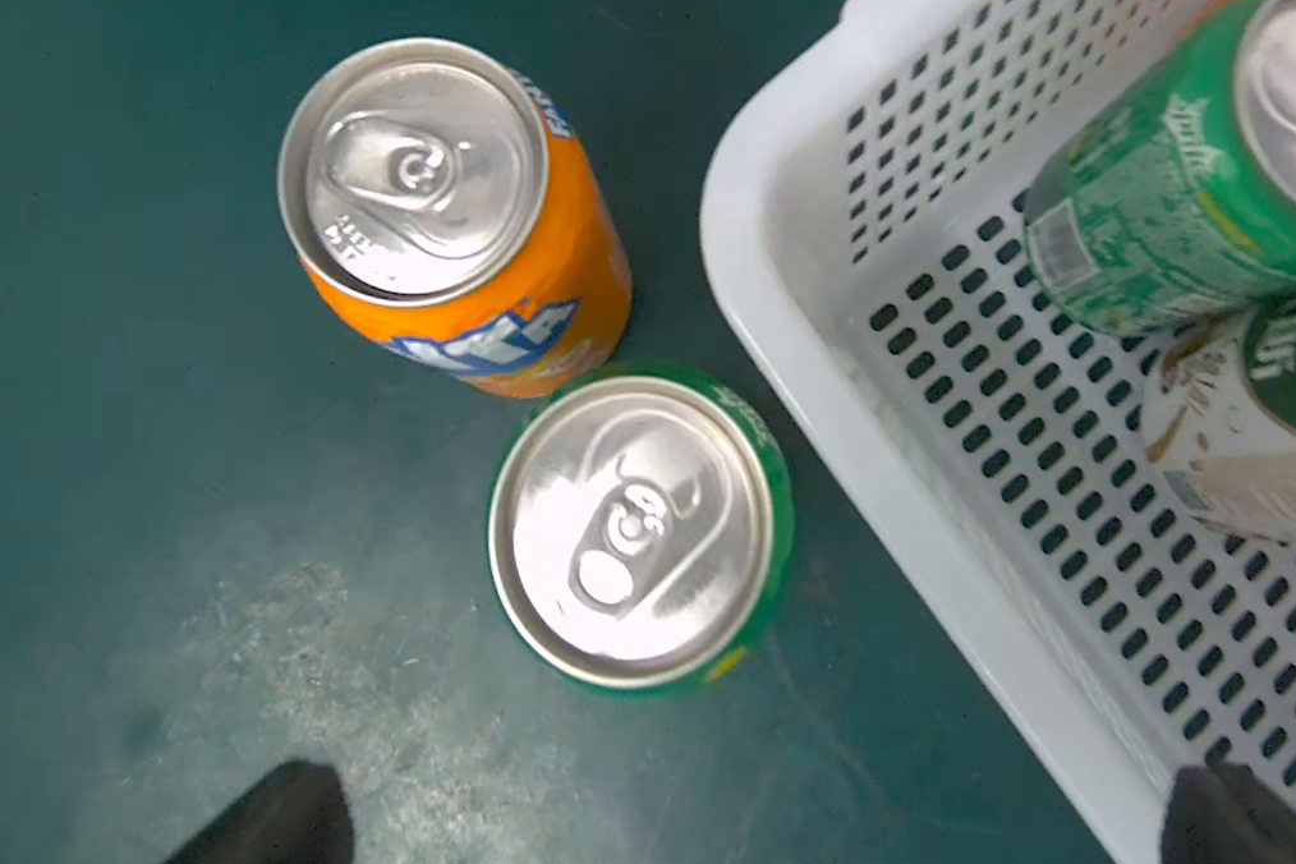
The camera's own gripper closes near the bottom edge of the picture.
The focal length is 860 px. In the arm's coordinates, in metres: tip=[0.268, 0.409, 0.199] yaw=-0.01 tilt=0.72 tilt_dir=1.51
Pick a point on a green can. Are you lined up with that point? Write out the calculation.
Green can: at (1291, 141)
Spot straight below the gripper: (715, 654)
Error right in the image ≈ 0.118 m
Error up in the image ≈ 0.107 m
Image right, in the arm's axes = (cos(yaw), sin(yaw)) = (cos(-0.01), sin(-0.01)) = (1.000, -0.010)
Image up, in the arm's axes = (-sin(yaw), cos(yaw)) = (0.010, 1.000)
Move = error right × image right + error up × image up = 0.118 × (1.000, -0.010) + 0.107 × (0.010, 1.000) = (0.119, 0.106) m
Target = tip + move = (0.268, 0.409) + (0.119, 0.106) = (0.387, 0.515) m
Distance to move = √(0.119² + 0.106²) = 0.159 m
Lined up (within 0.02 m)? 0.159 ≥ 0.02, so no
